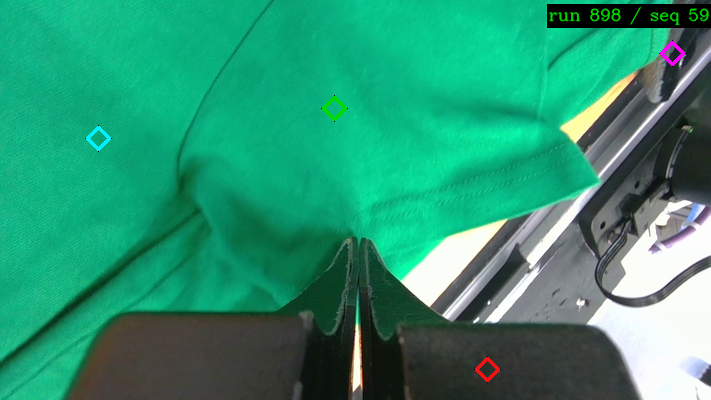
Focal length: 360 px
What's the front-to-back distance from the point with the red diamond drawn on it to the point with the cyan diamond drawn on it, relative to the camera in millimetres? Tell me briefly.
The point with the cyan diamond drawn on it is 70mm farther back.

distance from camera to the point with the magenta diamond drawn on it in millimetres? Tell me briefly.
Close to 205mm.

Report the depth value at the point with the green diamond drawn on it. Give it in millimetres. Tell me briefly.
It's 130mm away.

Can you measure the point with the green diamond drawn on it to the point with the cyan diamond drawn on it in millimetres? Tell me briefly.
My estimate is 72mm.

